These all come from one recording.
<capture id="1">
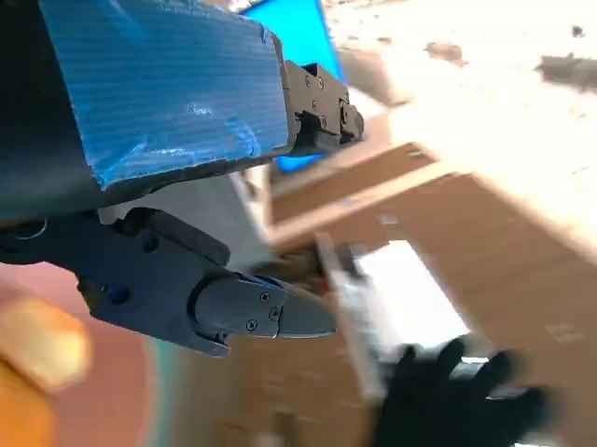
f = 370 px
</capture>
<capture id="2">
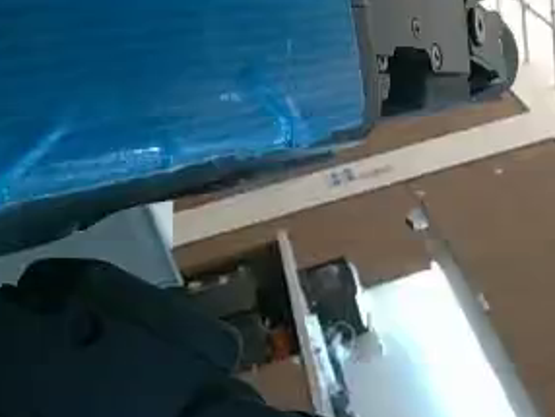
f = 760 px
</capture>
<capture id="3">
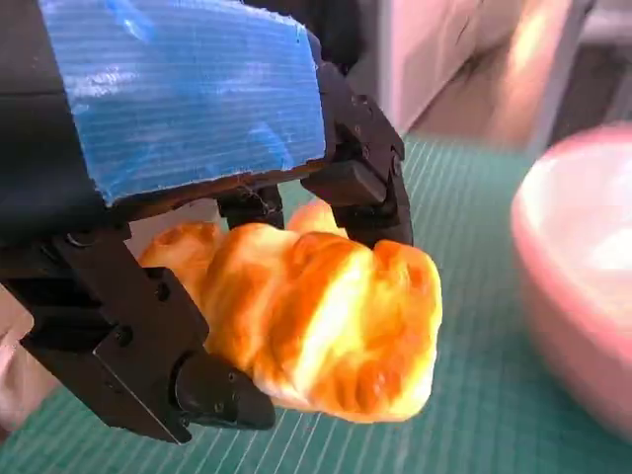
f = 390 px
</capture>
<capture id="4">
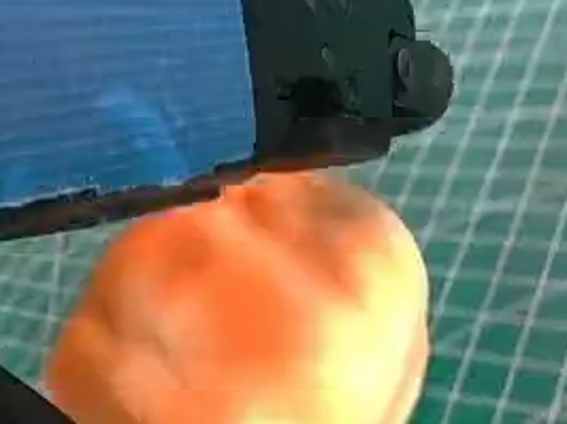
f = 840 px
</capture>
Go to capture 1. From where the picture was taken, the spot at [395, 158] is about 4.54 metres away.
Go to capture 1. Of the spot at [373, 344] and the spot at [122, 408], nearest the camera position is the spot at [122, 408].
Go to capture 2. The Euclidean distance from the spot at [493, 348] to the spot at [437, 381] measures 0.25 metres.
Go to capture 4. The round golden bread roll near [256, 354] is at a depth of 0.14 metres.
